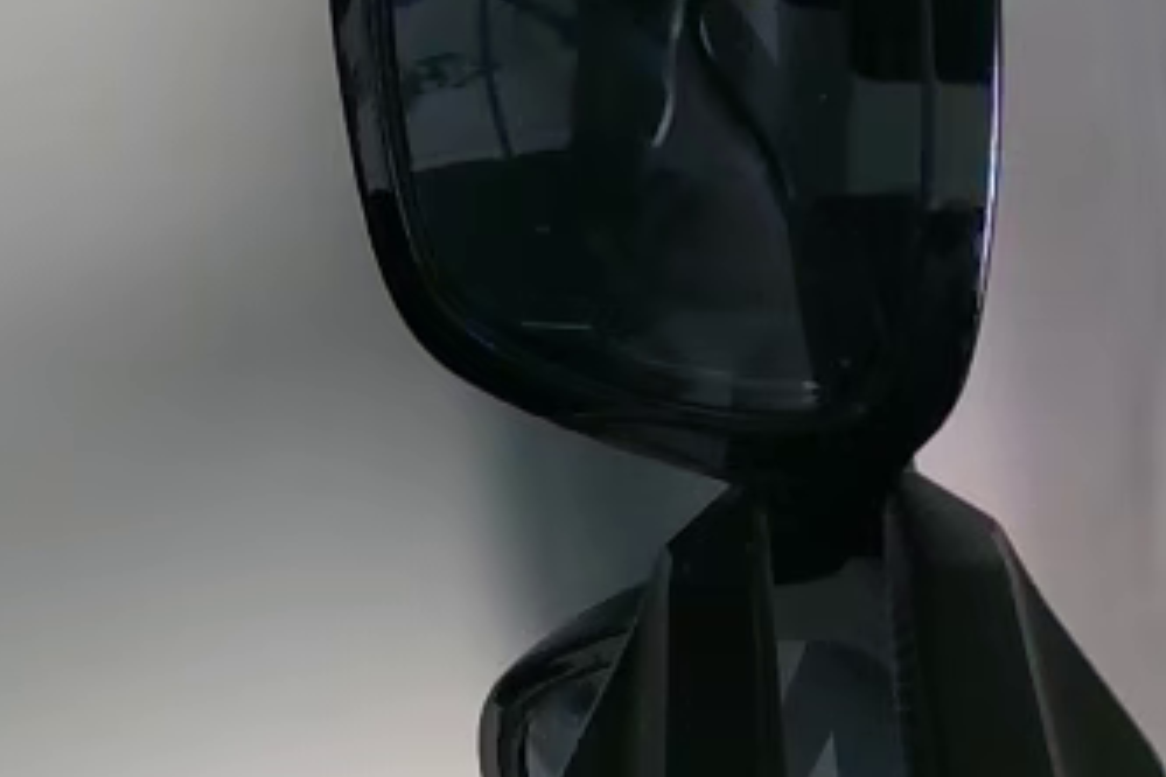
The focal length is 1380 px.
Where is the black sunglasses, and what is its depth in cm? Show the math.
Location: (674, 71)
Endpoints: (340, 94), (999, 36)
Size in pixels = √((999 − 340)² + (94 − 36)²) = 662 px
Actual size ≈ 6.0 cm
Depth = focal length × actual size / size in pixels = 1380 × 6.0 / 662 = 12.5 cm
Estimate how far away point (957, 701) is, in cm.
9.6
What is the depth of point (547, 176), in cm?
12.5
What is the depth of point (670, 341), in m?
0.13
